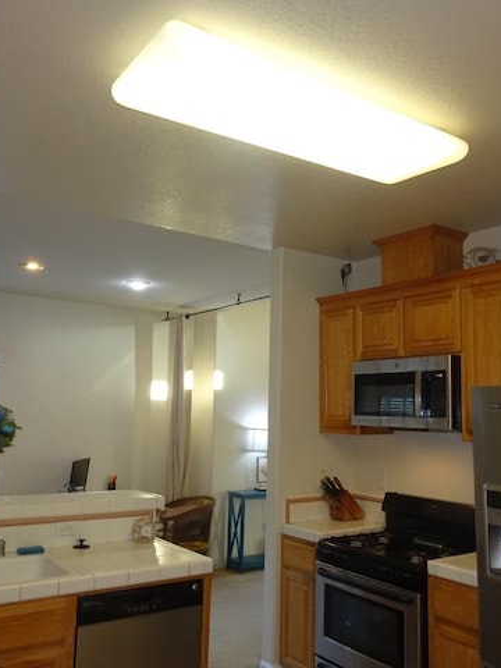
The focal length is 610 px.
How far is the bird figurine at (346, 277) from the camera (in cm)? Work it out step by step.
Edges: (350, 262), (343, 290)
Real span ≈ 19.7 cm
Span in the image = √((350 − 343)² + (290 − 262)²) = 29 px
Depth = focal length × real span ÷ span in the image = 610 × 19.7 ÷ 29 = 414.4 cm
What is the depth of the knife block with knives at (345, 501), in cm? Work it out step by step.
Edges: (324, 475), (355, 521)
Real span ≈ 33.8 cm
Span in the image = √((355 − 324)² + (521 − 475)²) = 55 px
Depth = focal length × real span ÷ span in the image = 610 × 33.8 ÷ 55 = 374.9 cm
